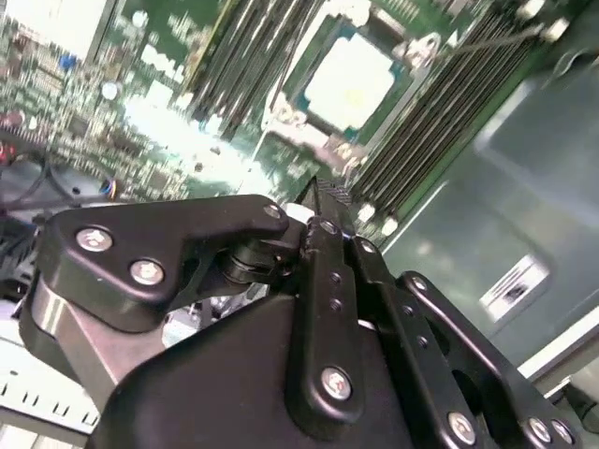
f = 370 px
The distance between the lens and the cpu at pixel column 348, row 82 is 22 cm.
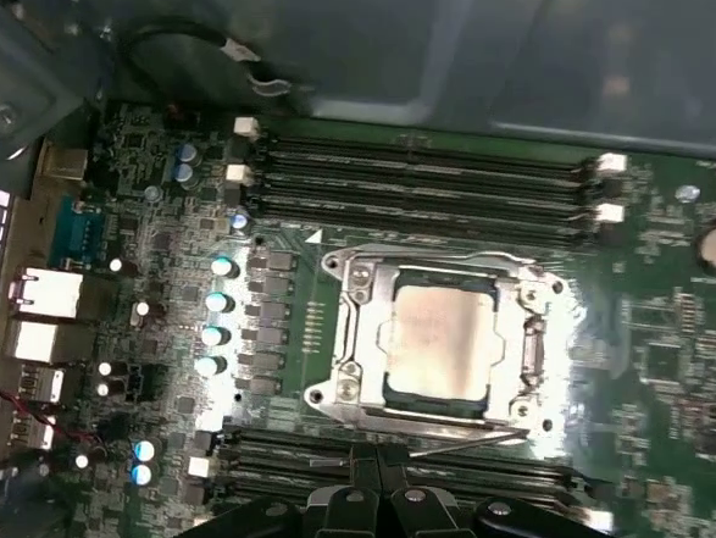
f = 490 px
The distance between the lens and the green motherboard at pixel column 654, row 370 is 20 cm.
